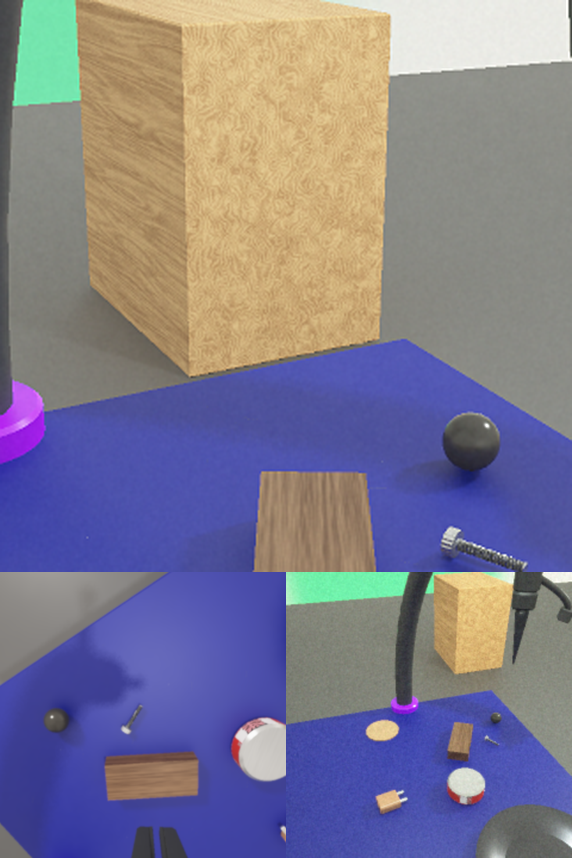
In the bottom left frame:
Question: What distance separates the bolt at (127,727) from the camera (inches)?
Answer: about 14.0in

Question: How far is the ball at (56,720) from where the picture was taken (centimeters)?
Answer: about 32.6cm

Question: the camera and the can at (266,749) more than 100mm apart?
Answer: yes

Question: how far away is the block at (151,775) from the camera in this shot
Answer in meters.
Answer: about 0.358m

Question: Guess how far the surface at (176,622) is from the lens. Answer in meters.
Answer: about 0.331m

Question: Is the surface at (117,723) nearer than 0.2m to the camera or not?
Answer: no

